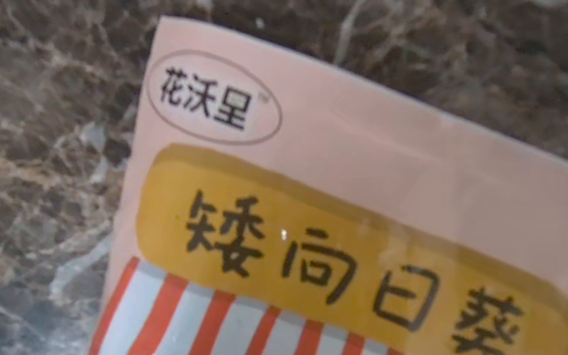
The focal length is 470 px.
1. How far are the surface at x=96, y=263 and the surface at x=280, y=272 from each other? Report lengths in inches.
1.6 in.
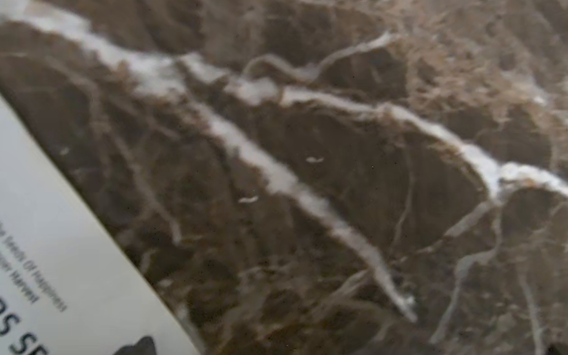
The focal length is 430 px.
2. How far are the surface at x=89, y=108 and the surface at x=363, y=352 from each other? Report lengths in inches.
3.5 in.
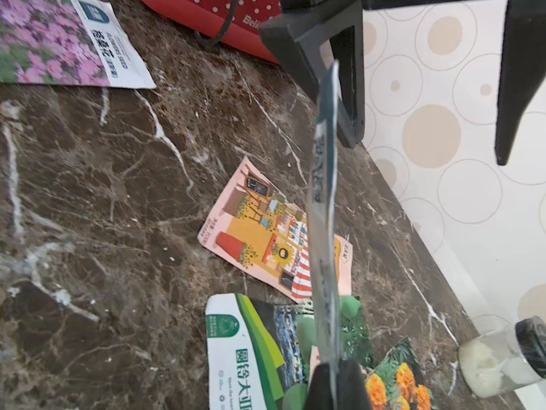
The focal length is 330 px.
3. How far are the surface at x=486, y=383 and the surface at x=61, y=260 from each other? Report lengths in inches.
18.0 in.
